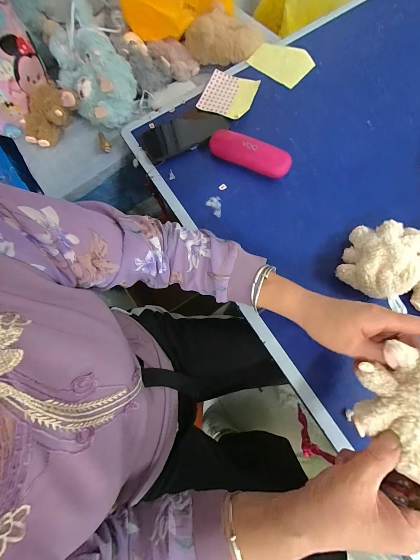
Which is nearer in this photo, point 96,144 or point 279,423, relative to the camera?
point 96,144

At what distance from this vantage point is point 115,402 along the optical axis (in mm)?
274

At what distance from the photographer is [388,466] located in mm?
220

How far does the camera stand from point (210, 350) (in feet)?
1.554

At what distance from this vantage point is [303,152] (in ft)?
1.466

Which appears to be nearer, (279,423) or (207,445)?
(207,445)

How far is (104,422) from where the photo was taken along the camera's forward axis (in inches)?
10.16

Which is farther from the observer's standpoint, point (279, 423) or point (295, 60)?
point (279, 423)

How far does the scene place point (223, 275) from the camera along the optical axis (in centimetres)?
32.2

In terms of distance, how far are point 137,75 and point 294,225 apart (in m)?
0.445

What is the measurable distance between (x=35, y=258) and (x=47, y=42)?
0.610m

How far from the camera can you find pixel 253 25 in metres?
0.511

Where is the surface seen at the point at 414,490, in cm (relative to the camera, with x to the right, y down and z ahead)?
(18.3, 18.8, 21.5)

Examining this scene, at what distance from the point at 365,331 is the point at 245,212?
0.853 feet

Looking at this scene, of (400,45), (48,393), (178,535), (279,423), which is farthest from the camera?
(279,423)

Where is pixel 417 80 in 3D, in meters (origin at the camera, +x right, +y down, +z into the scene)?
(0.409, -0.393, 0.476)

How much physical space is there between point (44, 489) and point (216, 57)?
0.742 meters

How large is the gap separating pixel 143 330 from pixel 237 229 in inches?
10.25

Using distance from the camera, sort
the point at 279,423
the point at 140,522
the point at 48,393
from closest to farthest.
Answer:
the point at 48,393 < the point at 140,522 < the point at 279,423

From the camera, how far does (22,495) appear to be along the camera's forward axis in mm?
182

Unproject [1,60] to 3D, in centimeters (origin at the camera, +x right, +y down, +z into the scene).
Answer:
(-37.8, -39.7, 43.6)

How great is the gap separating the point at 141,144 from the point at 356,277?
448 millimetres

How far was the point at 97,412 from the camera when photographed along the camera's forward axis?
25.4cm
